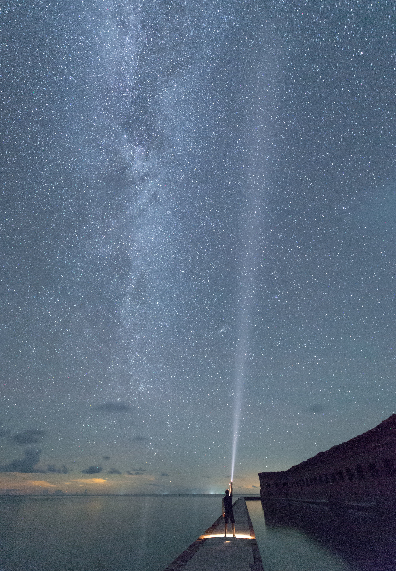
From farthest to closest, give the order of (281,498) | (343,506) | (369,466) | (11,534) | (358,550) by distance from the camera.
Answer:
(281,498) > (11,534) > (343,506) > (369,466) > (358,550)

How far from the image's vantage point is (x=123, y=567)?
2547 centimetres

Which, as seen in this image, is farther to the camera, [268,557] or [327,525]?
[327,525]

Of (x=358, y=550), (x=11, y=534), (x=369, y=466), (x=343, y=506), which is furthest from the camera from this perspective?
(x=11, y=534)

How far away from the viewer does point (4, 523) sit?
62000 mm

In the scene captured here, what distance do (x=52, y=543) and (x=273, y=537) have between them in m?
27.2

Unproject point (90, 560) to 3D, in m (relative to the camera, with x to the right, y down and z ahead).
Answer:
(-9.48, 24.31, 28.09)

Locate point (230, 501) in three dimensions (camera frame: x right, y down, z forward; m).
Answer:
(1.34, 8.96, 13.15)

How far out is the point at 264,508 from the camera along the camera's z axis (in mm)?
55594

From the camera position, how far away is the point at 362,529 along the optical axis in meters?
23.5

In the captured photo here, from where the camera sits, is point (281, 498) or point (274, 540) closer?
point (274, 540)

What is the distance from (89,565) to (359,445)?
2470 cm

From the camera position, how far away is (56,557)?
99.0ft

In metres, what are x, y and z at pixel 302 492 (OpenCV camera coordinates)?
(16.15, 32.14, 49.31)

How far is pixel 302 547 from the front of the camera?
74.6ft

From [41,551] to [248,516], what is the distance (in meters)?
23.5

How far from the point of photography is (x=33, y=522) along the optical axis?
6284cm

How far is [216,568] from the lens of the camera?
9.43 meters

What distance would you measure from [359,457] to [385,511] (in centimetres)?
529

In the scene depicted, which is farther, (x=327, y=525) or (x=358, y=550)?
(x=327, y=525)

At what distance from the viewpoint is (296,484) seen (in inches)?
2093

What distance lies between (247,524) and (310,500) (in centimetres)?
3088

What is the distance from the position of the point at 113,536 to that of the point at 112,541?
3.88 metres
